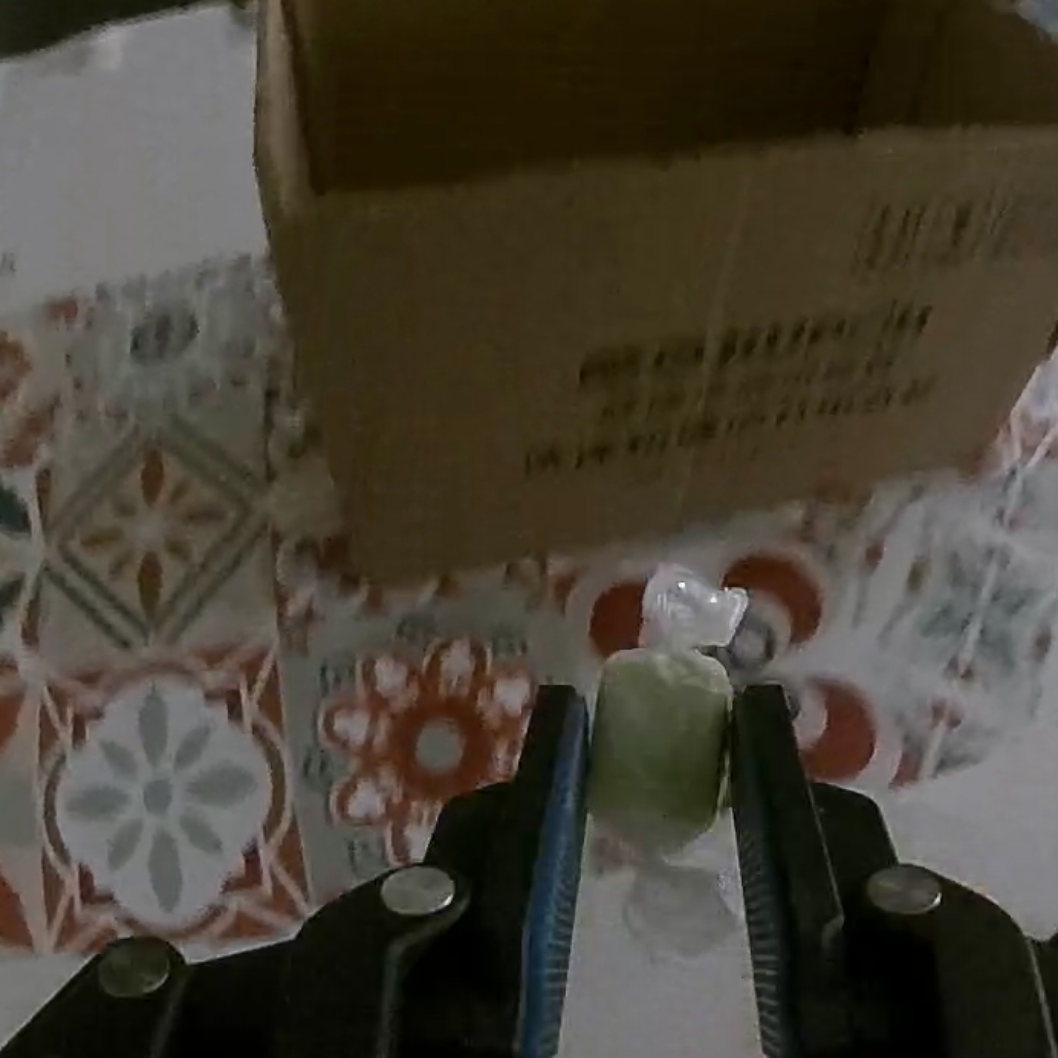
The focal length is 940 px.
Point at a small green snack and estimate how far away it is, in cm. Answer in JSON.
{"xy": [664, 704], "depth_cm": 12.4}
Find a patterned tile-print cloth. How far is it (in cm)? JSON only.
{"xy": [0, 641], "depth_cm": 26.8}
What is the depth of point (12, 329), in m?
0.354
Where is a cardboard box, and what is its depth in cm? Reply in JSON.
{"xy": [647, 234], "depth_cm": 20.5}
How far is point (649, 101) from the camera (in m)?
0.337
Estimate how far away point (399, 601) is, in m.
0.295
